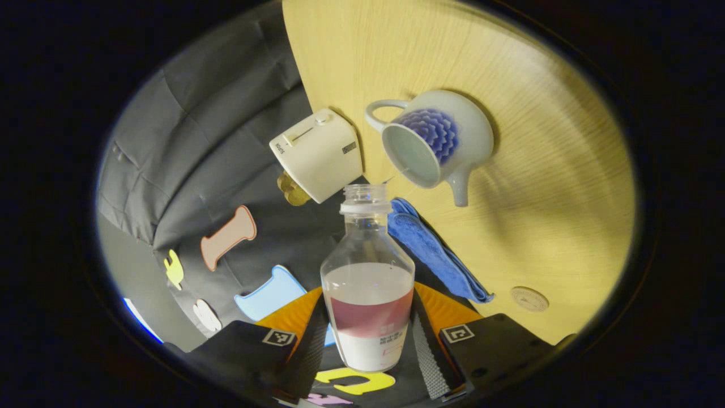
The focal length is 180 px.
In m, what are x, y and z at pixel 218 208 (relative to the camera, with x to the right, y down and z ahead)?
(-0.549, 0.006, 0.528)

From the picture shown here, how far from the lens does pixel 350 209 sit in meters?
0.104

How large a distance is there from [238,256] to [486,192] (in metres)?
0.667

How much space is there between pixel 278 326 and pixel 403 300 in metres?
0.078

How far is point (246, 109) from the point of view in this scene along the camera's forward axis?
39.3 cm

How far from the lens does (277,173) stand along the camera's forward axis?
0.557 meters

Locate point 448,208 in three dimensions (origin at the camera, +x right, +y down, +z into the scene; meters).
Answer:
(0.135, 0.003, 0.262)

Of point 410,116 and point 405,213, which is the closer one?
point 410,116

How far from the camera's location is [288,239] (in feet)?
1.623

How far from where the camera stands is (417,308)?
9.6 cm

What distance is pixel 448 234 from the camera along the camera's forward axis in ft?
1.037

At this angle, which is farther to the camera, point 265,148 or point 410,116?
point 265,148

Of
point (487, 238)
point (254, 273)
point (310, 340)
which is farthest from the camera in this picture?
point (254, 273)

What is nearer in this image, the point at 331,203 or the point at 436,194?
the point at 436,194

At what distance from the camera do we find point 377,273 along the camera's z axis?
3.70 inches

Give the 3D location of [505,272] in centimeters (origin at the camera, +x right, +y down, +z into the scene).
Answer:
(23.3, 12.2, 20.9)

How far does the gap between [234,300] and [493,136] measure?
0.773 m

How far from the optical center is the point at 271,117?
0.417 meters

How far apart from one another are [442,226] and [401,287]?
0.843 feet

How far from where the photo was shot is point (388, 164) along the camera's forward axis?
1.082 ft

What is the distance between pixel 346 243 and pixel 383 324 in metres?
0.063

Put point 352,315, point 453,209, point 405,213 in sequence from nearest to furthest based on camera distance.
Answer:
1. point 352,315
2. point 453,209
3. point 405,213

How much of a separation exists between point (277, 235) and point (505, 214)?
1.799 feet
